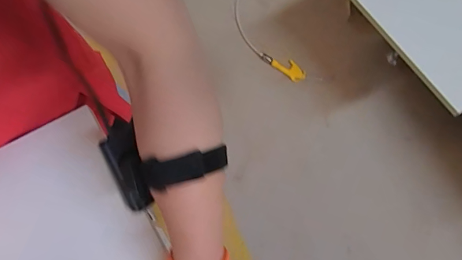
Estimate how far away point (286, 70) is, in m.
1.213
